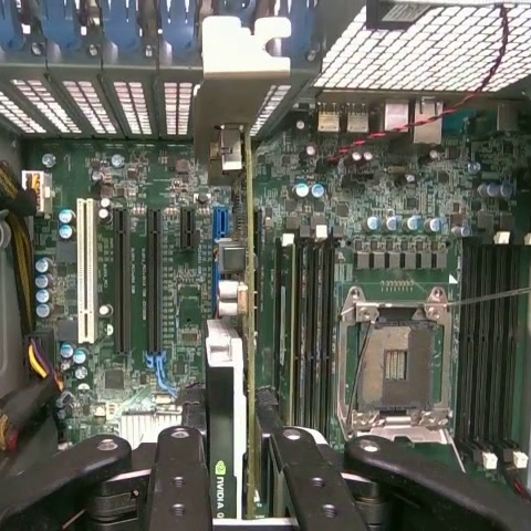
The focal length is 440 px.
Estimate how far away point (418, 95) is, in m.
0.244
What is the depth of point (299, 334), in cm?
27.8
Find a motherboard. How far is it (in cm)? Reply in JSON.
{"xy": [368, 235], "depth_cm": 28.0}
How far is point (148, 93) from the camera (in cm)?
18.8
